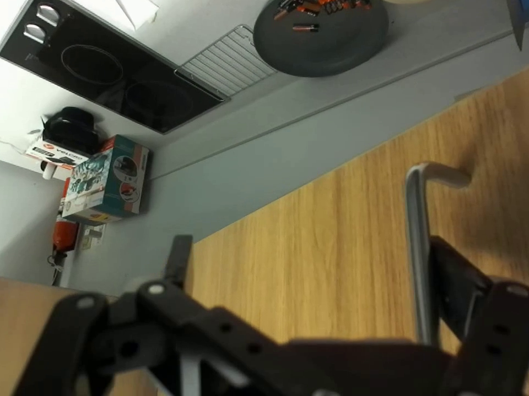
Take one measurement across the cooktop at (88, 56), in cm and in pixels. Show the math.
Real span: about 49.1 cm
Endpoints: (16, 20), (203, 113)
Span in the image = sqrt((203 - 16)^2 + (113 - 20)^2) = 209 px
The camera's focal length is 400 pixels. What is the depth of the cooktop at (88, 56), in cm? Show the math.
Distance from the camera = focal length * real span / span in the image = 400 * 49.1 / 209 = 94.0 cm
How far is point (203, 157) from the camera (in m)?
1.197
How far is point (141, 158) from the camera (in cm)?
135.0
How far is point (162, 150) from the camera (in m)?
1.370
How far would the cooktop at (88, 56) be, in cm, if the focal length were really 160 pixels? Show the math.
Distance from the camera = focal length * real span / span in the image = 160 * 49.1 / 209 = 37.6 cm
